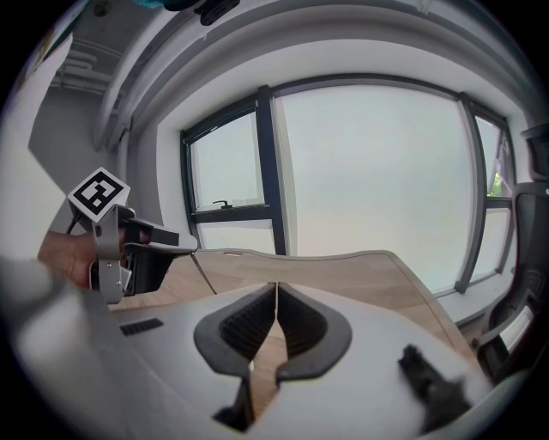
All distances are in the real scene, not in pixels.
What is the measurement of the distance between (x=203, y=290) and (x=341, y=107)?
119.0 cm

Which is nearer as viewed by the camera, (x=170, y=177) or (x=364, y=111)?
(x=364, y=111)

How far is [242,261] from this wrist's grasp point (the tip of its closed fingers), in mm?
441

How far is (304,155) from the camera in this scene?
0.79 meters

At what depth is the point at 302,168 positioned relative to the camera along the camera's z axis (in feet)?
2.68

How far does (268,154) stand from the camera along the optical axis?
76.4 centimetres

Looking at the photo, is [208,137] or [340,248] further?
[208,137]

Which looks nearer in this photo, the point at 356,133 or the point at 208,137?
the point at 356,133

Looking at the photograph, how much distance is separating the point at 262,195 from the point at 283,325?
89.1 cm

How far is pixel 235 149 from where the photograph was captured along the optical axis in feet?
3.06

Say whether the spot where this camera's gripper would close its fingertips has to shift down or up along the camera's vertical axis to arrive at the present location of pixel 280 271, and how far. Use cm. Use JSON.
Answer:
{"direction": "down", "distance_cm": 11.9}

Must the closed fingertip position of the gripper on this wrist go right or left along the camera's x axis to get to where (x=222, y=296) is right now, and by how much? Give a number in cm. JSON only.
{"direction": "left", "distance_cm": 3.1}

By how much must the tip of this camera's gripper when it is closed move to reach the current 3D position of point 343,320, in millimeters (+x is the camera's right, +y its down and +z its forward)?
(43, 1, -52)

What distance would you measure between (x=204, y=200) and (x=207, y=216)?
161mm

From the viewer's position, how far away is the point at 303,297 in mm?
81

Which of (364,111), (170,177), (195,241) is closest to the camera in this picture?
(195,241)

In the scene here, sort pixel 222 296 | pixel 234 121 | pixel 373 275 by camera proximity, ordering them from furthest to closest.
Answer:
pixel 234 121 → pixel 373 275 → pixel 222 296

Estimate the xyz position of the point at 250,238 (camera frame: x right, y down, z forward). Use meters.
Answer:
(-0.214, 0.154, 1.029)

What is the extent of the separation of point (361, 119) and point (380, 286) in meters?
0.93

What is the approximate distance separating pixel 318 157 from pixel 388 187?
485mm

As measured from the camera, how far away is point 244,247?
3.499 ft

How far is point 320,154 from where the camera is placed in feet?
2.50

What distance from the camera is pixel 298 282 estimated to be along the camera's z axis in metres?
0.34

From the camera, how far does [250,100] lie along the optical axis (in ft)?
2.47

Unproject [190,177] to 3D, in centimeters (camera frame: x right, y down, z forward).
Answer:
(-84.1, -40.7, 109.3)

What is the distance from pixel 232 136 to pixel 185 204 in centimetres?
77.4

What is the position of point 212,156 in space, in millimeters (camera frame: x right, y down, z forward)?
(-566, -551, 1011)
